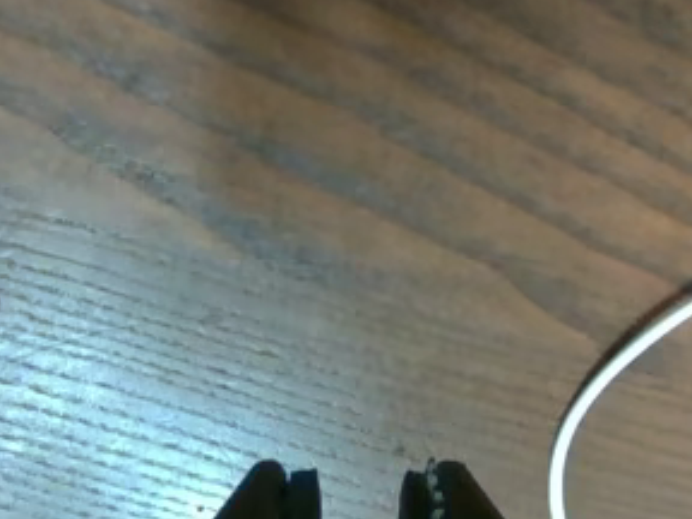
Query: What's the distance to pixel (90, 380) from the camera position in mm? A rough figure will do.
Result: 170 millimeters
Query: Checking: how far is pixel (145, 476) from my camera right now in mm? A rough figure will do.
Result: 177 millimeters
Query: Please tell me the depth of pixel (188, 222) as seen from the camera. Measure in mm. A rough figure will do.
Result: 165 millimeters
